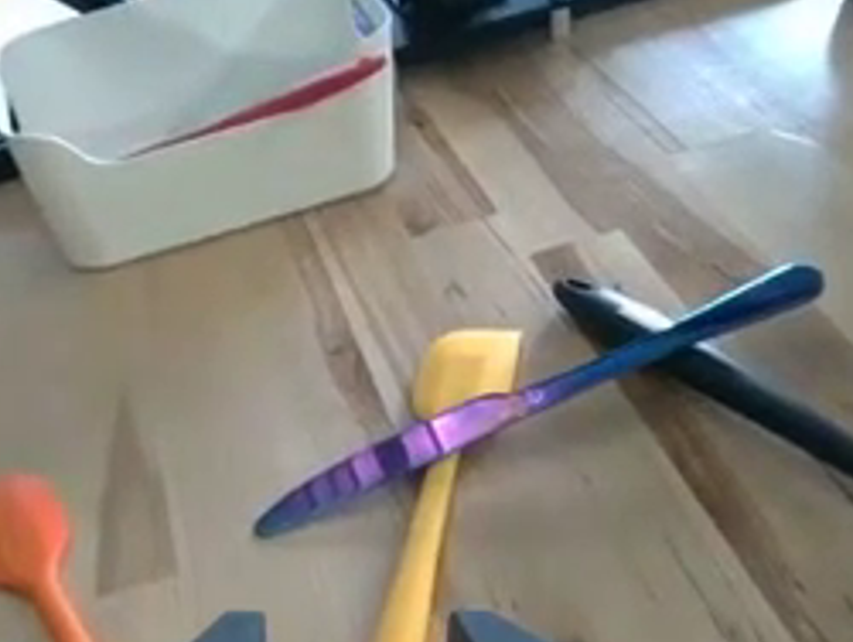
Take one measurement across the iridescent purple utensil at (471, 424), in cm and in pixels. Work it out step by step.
Real size ≈ 22.6 cm
Opposite edges: (261, 517), (817, 272)
Apparent size = √((817 - 261)² + (517 - 272)²) = 608 px
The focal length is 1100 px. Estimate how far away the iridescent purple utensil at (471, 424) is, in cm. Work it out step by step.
Depth = focal length · real size / apparent size = 1100 · 22.6 / 608 = 40.9 cm
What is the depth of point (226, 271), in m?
0.547
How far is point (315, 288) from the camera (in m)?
0.519
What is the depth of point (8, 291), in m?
0.574
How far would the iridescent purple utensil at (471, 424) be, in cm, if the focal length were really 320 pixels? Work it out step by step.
Depth = focal length · real size / apparent size = 320 · 22.6 / 608 = 11.9 cm
